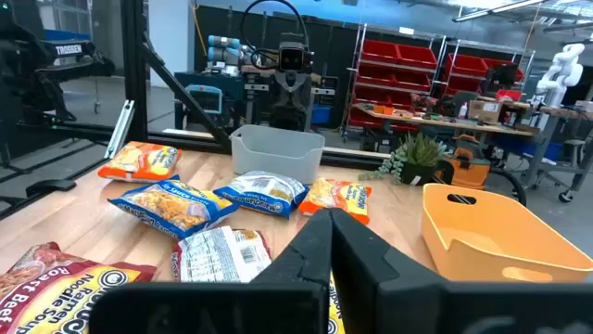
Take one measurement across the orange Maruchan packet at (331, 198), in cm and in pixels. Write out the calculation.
Actual size ≈ 10.0 cm
Edges: (307, 194), (367, 204)
Size in the image = √((367 − 307)² + (204 − 194)²) = 61 px
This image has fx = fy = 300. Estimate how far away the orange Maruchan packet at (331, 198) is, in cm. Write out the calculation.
Distance = focal length × actual size ÷ size in the image = 300 × 10.0 ÷ 61 = 49.2 cm
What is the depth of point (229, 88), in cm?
295.0
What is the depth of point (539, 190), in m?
3.427
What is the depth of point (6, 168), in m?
2.437
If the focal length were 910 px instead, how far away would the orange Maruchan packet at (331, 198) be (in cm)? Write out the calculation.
Distance = focal length × actual size ÷ size in the image = 910 × 10.0 ÷ 61 = 149.2 cm
